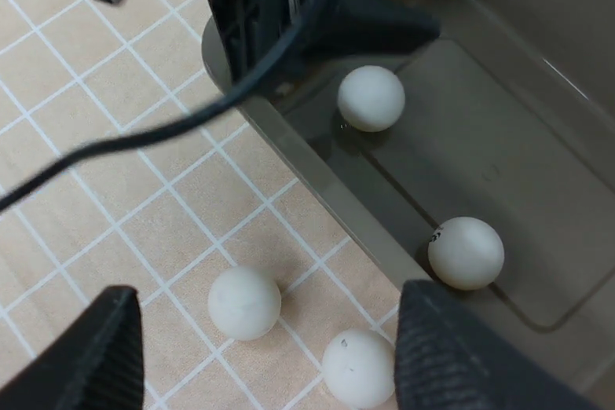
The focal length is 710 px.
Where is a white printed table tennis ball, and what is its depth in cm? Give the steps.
Location: (466, 246)
Edges: (435, 233), (497, 274)
Size in pixels = √((497 - 435)² + (274 - 233)²) = 74 px
Actual size ≈ 3.8 cm
Depth = focal length · actual size / size in pixels = 710 · 3.8 / 74 = 36.5 cm
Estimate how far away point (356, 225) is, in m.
0.333
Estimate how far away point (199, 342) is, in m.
0.402
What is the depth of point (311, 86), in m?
0.459
